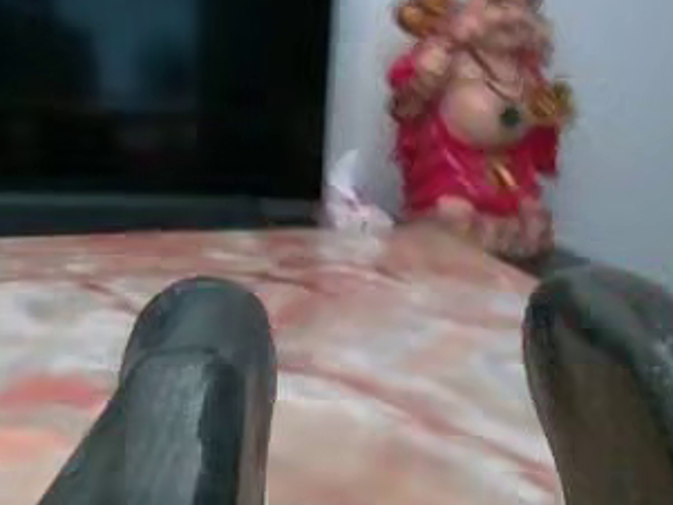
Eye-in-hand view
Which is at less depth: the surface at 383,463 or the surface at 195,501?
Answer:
the surface at 195,501
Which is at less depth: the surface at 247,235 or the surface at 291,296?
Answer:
the surface at 291,296
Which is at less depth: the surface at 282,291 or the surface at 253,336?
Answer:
the surface at 253,336
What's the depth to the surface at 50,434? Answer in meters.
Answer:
0.44 m
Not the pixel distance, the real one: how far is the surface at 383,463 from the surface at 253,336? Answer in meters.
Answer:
0.36 m
